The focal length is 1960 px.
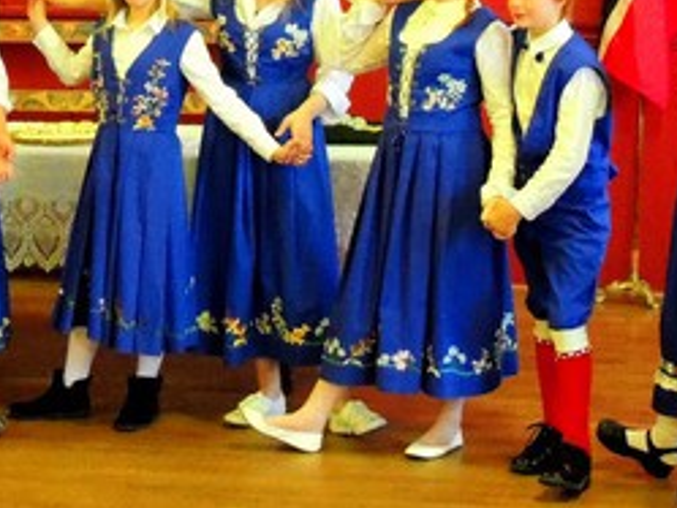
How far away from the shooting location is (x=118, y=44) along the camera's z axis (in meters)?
4.77

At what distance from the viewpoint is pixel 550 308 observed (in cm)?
444

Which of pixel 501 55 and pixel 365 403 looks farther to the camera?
pixel 365 403

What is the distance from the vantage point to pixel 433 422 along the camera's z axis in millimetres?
5045

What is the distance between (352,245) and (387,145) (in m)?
0.25

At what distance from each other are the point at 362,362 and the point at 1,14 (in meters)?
3.18

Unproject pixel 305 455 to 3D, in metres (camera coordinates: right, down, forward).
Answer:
(-0.08, 0.48, 4.73)

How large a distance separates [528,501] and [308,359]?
29.3 inches

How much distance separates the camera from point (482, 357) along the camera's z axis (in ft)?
15.0

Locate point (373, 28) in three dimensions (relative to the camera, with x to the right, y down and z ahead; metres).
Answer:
(0.08, -0.53, 4.64)

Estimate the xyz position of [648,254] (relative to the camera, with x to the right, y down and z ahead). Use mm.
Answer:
(1105, -1, 7112)

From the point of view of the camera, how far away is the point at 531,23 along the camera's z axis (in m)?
4.35

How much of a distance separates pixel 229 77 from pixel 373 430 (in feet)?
3.15

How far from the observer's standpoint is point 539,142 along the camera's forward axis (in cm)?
435

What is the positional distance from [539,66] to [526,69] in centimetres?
5

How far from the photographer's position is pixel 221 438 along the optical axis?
4.87 m

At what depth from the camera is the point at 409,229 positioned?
4.52 metres

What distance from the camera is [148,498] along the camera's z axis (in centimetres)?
432

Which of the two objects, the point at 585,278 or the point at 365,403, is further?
the point at 365,403

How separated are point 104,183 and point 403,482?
40.9 inches
